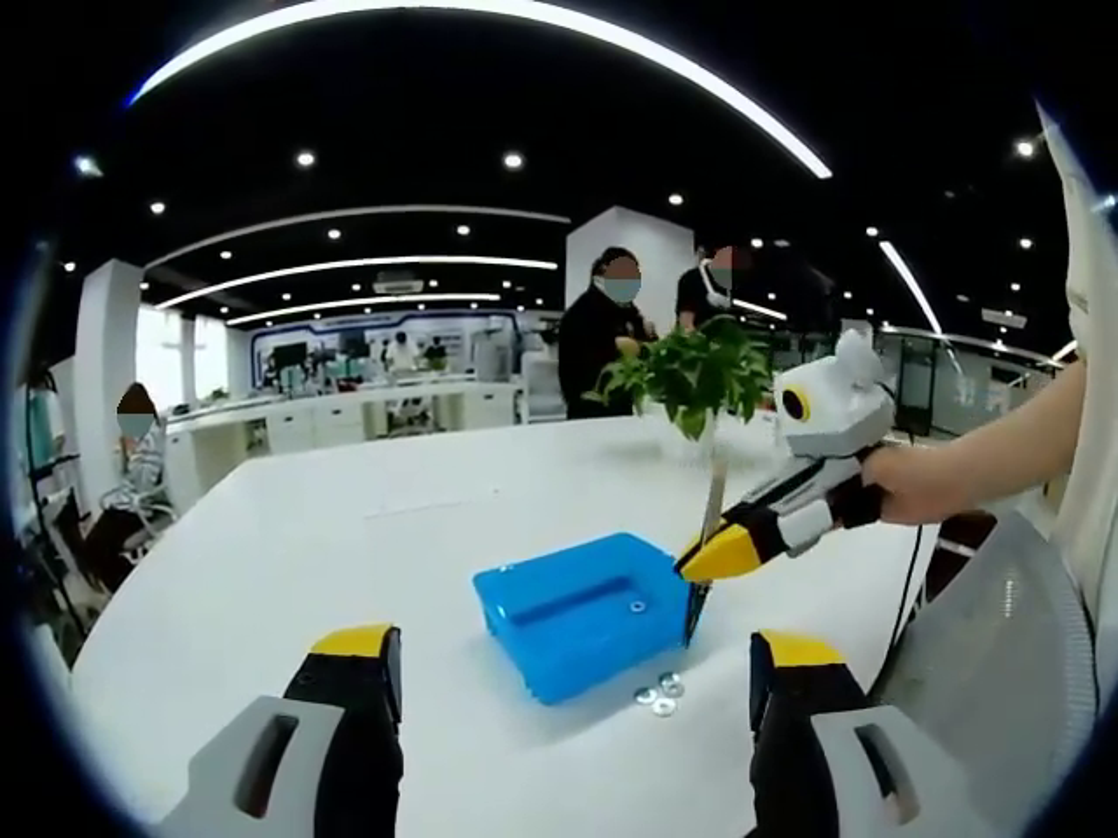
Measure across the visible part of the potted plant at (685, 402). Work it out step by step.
True size: about 23.8 cm
Opposite edges: (663, 336), (699, 440)
Apparent size = sqrt((699 - 663)^2 + (440 - 336)^2) = 110 px
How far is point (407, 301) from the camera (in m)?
4.543
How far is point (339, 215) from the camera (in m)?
2.517
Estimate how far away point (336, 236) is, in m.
2.884
